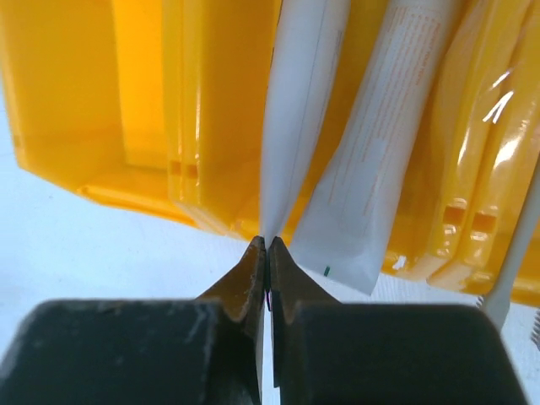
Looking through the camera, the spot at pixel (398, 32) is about 0.145 m away.
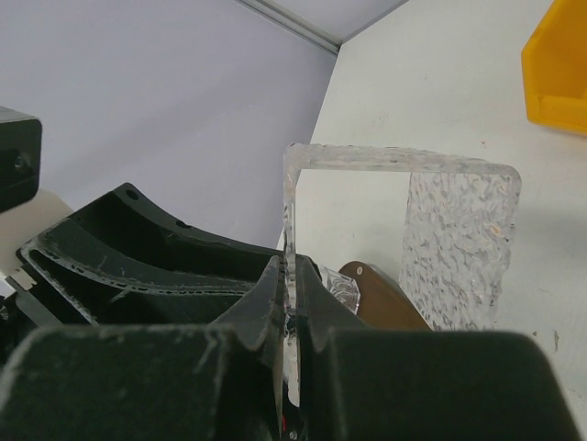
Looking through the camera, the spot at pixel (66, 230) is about 0.155 m away.
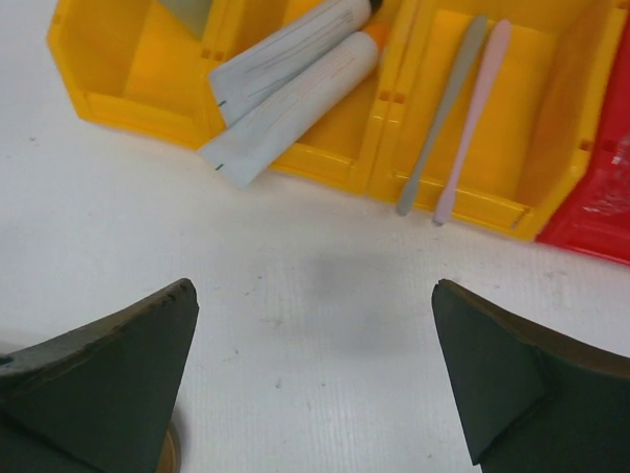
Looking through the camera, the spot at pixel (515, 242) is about 0.308 m away.
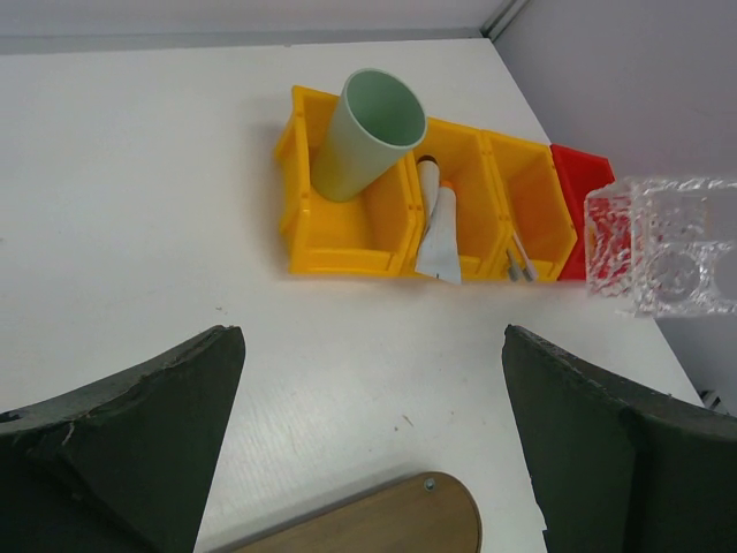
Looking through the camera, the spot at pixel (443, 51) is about 0.706 m away.
